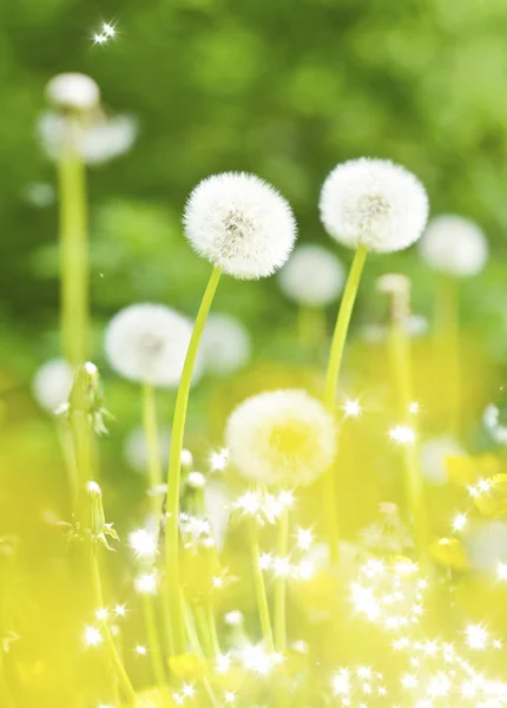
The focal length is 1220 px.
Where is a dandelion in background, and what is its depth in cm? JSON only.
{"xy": [281, 438], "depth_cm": 48.5}
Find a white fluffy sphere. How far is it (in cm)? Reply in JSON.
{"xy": [239, 224], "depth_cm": 47.5}
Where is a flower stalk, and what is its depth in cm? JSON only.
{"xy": [176, 472], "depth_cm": 47.2}
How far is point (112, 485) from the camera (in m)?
0.512
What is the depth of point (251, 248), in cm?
47.7
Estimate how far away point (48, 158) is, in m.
0.526
